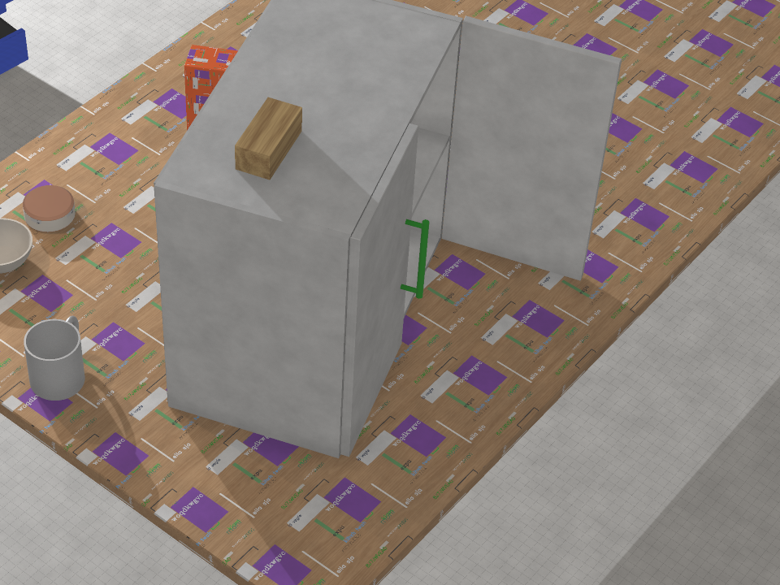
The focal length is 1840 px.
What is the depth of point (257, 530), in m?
2.68
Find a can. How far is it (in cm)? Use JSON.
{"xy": [49, 208], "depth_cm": 306.5}
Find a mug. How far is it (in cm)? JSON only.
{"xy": [54, 358], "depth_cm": 288.1}
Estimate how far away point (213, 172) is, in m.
2.51
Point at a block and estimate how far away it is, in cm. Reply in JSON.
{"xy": [268, 138], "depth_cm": 250.1}
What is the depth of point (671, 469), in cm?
358.9
